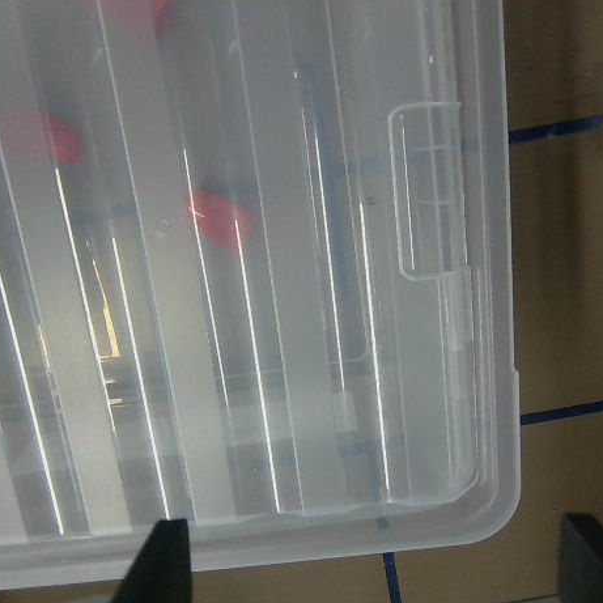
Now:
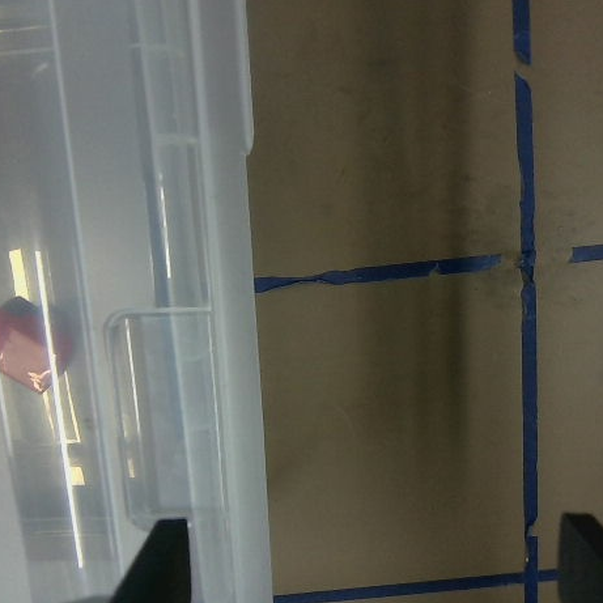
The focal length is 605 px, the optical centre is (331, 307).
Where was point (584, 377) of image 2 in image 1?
out of view
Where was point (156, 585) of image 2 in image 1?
on the gripper
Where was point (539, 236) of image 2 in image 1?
out of view
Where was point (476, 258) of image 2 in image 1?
[586, 119]
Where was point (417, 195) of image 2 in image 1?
[536, 67]
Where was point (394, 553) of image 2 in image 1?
[524, 386]
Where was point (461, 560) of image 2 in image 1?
[580, 388]
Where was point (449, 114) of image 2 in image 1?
out of view
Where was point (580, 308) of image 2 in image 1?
out of view
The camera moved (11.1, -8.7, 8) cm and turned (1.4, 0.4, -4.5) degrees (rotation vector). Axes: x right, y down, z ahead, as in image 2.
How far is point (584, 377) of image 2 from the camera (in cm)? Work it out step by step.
Match in image 1: out of view, so can't triangulate
Estimated depth ≈ 41.3 cm
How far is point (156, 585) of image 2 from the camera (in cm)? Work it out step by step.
Match in image 1: it moves with the camera, so can't triangulate
Estimated depth ≈ 11.8 cm
